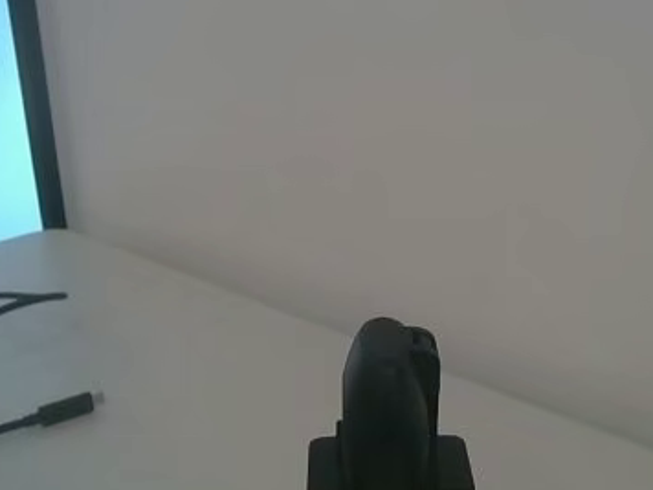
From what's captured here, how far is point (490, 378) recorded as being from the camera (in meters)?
0.445

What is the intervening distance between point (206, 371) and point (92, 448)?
0.085m

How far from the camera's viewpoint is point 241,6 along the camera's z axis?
1.652ft

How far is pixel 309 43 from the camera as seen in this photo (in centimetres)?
47.2

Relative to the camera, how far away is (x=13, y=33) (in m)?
0.694

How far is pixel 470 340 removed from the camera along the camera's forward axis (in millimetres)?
450

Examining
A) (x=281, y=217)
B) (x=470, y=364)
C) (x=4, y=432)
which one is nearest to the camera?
(x=4, y=432)

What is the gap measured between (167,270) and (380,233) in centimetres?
19.3

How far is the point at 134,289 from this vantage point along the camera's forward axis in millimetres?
542

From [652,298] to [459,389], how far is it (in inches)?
4.37

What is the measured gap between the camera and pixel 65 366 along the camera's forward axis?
1.444 feet

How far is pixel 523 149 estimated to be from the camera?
39.3 centimetres

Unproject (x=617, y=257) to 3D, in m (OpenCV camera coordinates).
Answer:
(0.153, 0.007, 0.374)

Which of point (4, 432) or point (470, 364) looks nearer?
point (4, 432)

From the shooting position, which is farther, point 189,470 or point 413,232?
point 413,232

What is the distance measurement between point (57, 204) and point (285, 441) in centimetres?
47.5

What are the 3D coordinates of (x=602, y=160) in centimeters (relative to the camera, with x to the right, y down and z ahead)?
(14.0, -4.2, 36.6)

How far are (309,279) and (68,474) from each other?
0.762 ft

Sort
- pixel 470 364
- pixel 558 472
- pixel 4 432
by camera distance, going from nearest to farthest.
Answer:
pixel 558 472
pixel 4 432
pixel 470 364

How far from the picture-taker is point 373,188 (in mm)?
470

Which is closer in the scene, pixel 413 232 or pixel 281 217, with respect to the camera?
pixel 413 232

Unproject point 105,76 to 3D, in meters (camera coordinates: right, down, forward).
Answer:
(-0.186, -0.141, 0.628)

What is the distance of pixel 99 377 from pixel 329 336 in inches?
5.62
